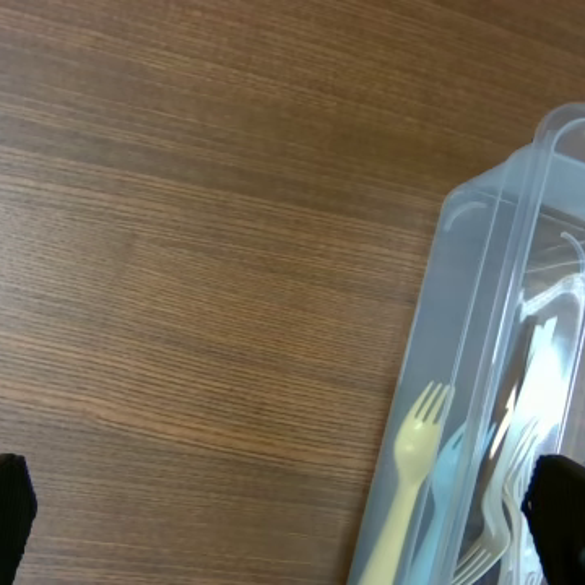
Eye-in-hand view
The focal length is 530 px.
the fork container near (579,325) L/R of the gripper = Right.
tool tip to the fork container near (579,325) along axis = 21.3 centimeters.
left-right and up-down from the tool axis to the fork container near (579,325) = 18.3 centimeters to the right, then 8.9 centimeters down.
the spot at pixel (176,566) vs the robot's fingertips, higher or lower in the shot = Lower.
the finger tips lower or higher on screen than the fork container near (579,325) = Lower.
